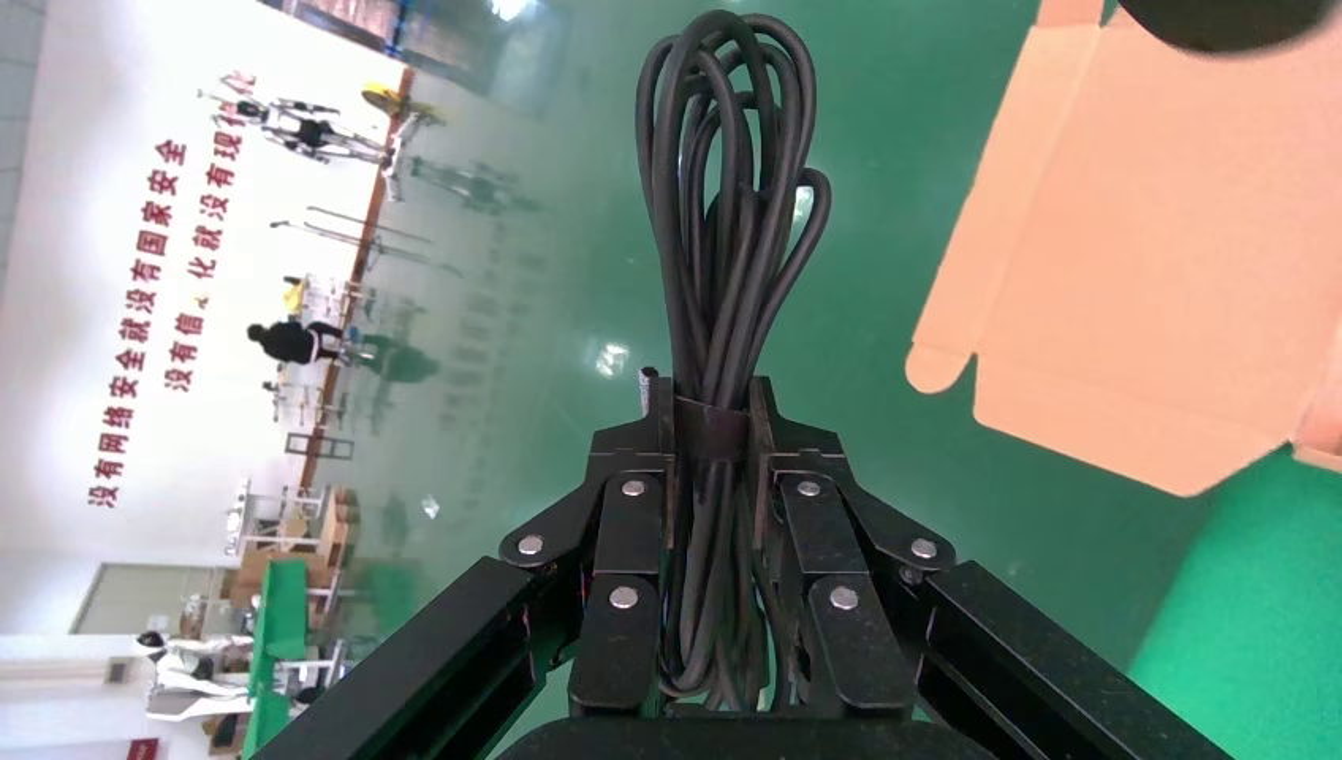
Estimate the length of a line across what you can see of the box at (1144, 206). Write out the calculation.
Real span ≈ 27.3 cm
Opposite edges: (1118, 472), (1161, 43)
Span in pixels = √((1161 − 1118)² + (472 − 43)²) = 431 px
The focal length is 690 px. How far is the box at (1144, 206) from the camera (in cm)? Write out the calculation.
Depth = focal length × real span / span in pixels = 690 × 27.3 / 431 = 43.7 cm
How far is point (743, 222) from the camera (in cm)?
15.1
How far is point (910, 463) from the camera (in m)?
0.566
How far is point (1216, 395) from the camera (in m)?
0.387
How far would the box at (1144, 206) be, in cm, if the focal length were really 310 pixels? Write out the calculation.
Depth = focal length × real span / span in pixels = 310 × 27.3 / 431 = 19.6 cm
